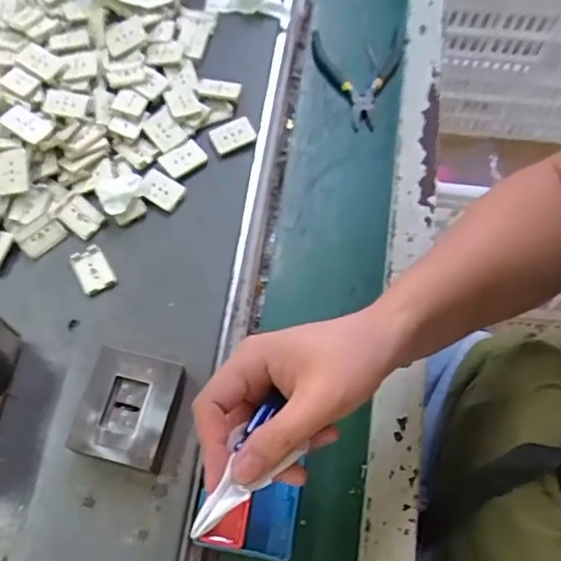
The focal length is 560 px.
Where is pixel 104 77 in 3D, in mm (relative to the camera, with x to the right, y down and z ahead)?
(-162, -183, 520)

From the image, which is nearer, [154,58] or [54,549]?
[54,549]

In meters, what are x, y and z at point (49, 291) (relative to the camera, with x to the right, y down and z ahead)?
(-0.191, 0.009, 0.445)

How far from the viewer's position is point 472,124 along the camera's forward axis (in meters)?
1.112

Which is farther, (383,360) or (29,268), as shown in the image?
(29,268)

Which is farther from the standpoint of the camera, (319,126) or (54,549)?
(319,126)

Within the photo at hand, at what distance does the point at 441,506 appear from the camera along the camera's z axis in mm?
473

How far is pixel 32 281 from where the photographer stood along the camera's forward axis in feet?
1.471

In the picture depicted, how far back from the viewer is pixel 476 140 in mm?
1132

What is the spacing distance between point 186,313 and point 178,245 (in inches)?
2.56

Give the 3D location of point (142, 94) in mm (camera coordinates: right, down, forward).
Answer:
(-127, -168, 521)

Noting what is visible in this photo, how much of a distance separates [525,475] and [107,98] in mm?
450

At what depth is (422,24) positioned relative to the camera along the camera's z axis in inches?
25.78

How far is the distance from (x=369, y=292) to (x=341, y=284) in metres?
0.027

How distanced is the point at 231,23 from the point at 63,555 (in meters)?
0.507

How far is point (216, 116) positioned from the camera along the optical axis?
0.530 metres

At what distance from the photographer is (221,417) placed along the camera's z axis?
10.95 inches

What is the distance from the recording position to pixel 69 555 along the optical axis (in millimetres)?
356

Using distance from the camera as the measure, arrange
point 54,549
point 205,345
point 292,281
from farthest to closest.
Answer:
point 292,281
point 205,345
point 54,549

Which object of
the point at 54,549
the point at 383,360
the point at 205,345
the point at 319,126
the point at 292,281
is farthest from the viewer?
the point at 319,126

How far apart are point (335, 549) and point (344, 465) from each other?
62 millimetres

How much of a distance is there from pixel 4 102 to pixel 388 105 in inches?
14.13

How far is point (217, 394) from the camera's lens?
28.2 centimetres
